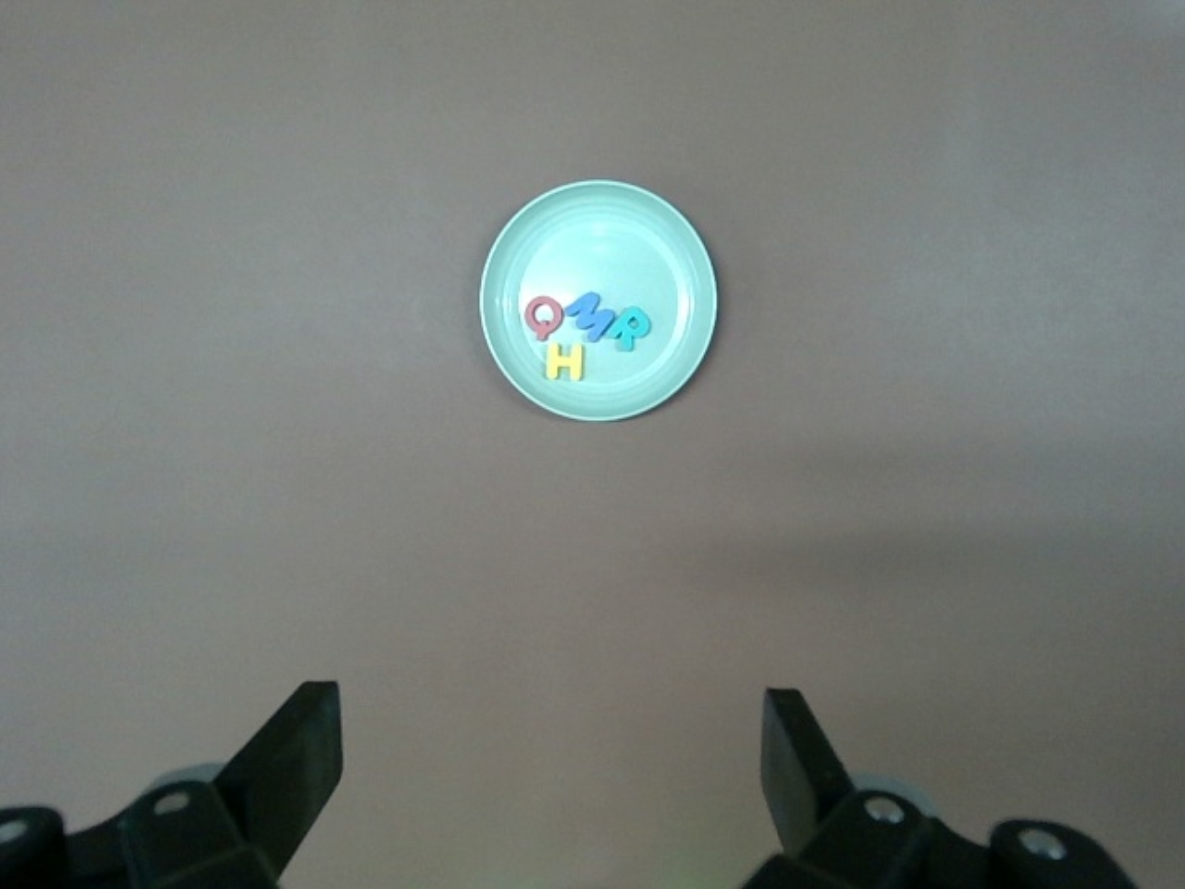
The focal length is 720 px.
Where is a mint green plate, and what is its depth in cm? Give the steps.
Position in the image: (602, 241)
Opposite edges: (598, 180), (598, 419)
Size in the image = 419 - 180 = 239 px
True size ≈ 19.9 cm
Distance from the camera = focal length · true size / size in the image = 720 · 19.9 / 239 = 59.9 cm
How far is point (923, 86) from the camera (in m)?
0.594
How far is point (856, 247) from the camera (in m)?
0.613
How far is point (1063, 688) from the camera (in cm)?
65.4
